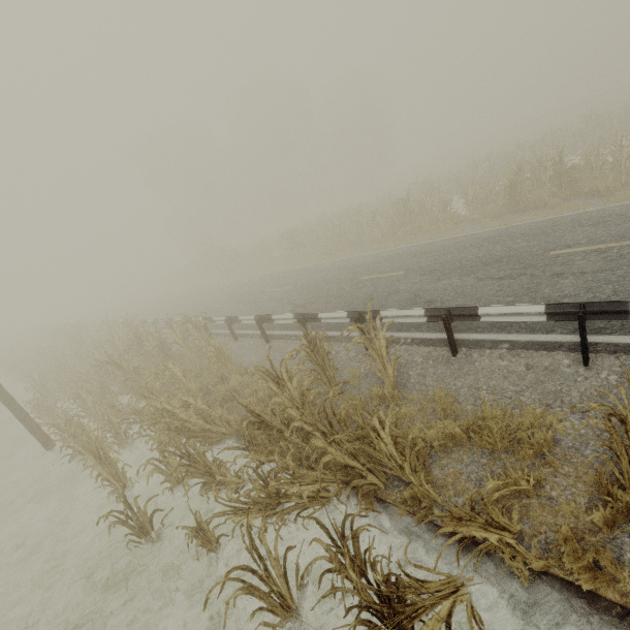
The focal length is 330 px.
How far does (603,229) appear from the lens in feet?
26.9

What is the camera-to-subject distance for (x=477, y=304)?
7.37 meters

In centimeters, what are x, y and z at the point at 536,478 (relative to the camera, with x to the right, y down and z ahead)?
(243, 179, 360)

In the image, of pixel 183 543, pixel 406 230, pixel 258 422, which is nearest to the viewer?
pixel 258 422

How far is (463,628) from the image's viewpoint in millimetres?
3394

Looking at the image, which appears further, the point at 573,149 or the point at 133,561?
the point at 573,149

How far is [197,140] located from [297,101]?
1338 centimetres

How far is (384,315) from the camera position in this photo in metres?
7.25

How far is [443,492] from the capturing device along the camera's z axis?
4.09m

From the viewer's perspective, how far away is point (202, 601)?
4.78m

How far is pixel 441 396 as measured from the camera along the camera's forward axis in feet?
16.6

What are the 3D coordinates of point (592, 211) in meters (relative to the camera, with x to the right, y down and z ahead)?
(8.26, -3.09, 9.84)

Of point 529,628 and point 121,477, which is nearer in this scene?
point 529,628

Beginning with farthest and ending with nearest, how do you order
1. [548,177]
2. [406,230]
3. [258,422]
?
[406,230], [548,177], [258,422]

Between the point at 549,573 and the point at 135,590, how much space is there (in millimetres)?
5997

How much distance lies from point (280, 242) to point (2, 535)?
21.1 metres

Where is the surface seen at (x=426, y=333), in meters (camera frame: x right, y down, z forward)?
(2.44, 0.39, 7.24)

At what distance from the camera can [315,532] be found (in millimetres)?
4987

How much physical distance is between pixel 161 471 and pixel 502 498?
226 inches

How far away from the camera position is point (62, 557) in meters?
6.72

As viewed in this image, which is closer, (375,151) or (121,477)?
(121,477)
